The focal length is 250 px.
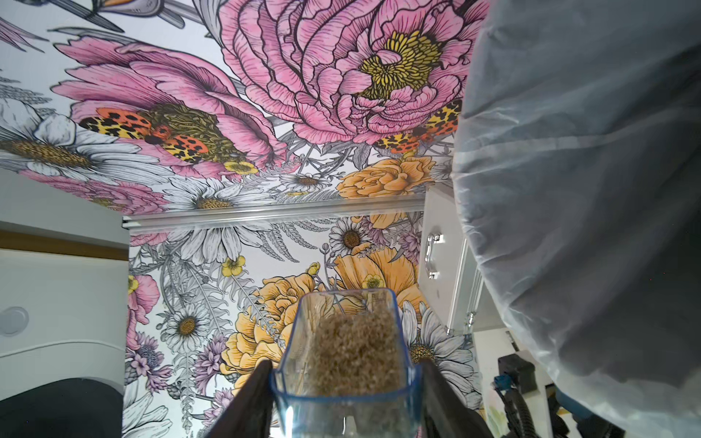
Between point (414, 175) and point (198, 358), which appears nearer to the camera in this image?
point (414, 175)

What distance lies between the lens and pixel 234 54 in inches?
9.84

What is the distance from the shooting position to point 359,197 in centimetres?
71.7

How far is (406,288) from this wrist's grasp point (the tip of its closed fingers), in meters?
0.67

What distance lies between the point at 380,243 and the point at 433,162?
0.930 feet

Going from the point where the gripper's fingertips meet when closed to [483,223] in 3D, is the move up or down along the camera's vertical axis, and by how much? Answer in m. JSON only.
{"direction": "up", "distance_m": 0.055}

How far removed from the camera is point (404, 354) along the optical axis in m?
0.09

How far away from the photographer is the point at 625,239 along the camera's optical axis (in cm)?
16.9

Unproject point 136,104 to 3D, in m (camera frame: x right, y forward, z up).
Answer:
(-0.259, 0.305, 0.145)

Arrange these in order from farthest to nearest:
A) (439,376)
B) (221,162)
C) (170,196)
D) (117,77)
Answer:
(170,196) > (221,162) > (117,77) > (439,376)

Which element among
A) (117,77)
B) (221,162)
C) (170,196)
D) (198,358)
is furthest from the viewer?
(198,358)

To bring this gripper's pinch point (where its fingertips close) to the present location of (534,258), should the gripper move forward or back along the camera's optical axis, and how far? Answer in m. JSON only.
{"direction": "forward", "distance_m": 0.081}

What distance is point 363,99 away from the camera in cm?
32.5

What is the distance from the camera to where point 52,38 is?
0.22 m

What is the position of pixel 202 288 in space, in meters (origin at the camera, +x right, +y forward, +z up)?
(-0.393, 0.679, -0.154)

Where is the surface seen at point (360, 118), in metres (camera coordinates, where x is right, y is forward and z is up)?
(0.024, 0.364, 0.152)

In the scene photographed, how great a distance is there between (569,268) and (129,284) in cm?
89.7

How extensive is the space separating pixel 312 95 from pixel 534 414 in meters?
0.47

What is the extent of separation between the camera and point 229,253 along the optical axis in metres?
0.70

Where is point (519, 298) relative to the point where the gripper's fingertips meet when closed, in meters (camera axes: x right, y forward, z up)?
(0.121, 0.075, 0.006)

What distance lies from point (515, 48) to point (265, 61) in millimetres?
227

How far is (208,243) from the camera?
0.70m

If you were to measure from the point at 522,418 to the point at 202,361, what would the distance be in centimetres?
69.9

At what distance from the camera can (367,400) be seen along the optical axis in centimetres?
7.5

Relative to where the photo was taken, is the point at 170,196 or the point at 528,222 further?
the point at 170,196

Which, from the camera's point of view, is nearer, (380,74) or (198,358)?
(380,74)

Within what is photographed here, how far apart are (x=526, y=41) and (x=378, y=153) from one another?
0.31 m
